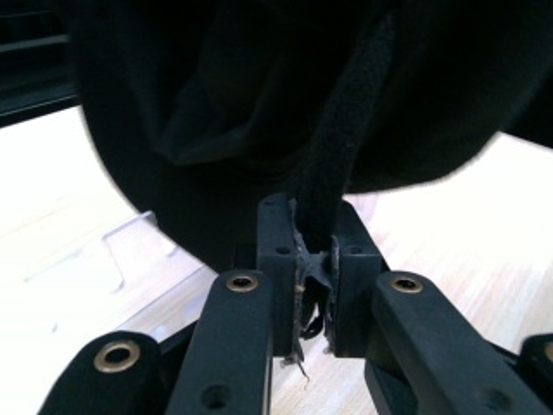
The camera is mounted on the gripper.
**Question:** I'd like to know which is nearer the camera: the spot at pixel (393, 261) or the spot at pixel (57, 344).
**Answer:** the spot at pixel (57, 344)

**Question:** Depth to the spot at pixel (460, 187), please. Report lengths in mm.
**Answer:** 362 millimeters

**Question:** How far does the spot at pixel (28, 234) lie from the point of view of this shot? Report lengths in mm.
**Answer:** 286 millimeters

